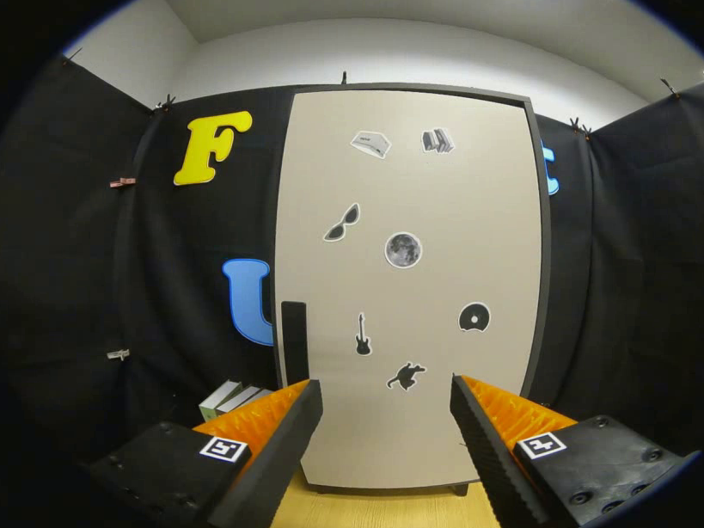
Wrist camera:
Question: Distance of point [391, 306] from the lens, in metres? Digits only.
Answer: 0.377

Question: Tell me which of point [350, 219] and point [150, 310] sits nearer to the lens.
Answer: point [350, 219]

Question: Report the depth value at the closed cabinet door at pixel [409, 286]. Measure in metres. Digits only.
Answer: 0.373

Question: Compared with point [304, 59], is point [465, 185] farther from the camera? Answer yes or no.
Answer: No.

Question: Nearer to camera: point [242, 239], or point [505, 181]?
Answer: point [505, 181]

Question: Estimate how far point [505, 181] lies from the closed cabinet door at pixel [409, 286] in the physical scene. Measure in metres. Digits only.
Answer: 0.224

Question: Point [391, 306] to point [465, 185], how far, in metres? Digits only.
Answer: 0.220

